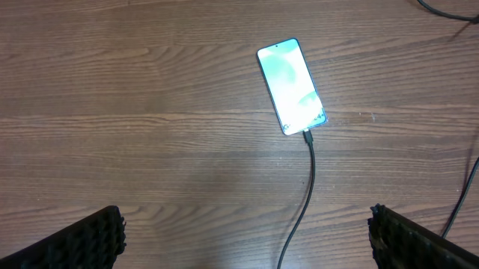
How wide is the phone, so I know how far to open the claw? About 0.074 meters
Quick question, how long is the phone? About 0.154 meters
